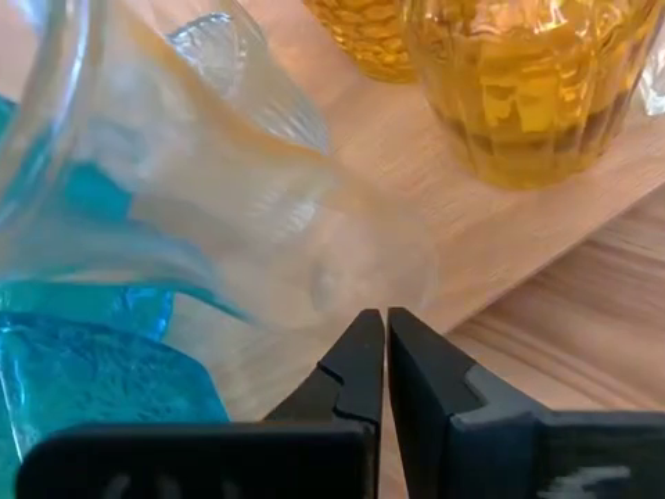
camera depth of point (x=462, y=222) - 0.168 metres
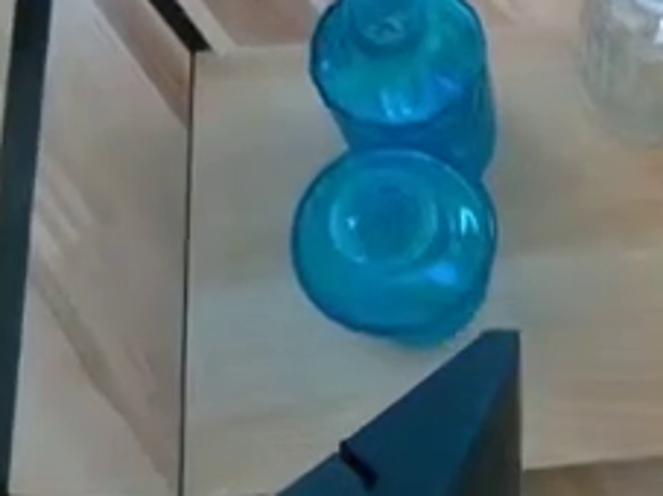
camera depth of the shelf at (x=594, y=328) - 0.382 metres
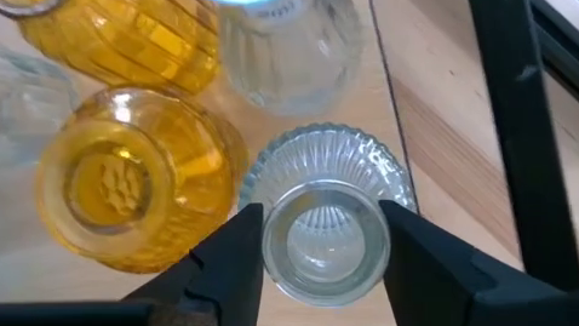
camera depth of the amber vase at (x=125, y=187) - 0.125 metres
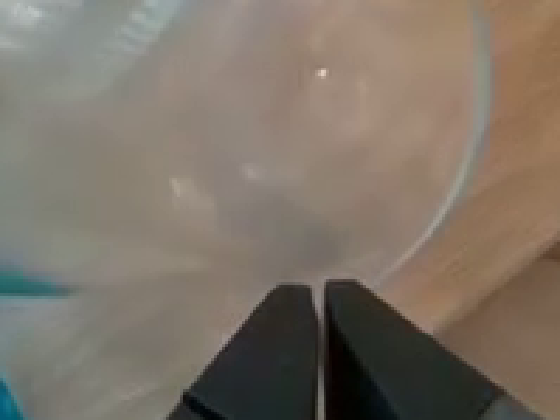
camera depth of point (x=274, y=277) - 0.164 metres
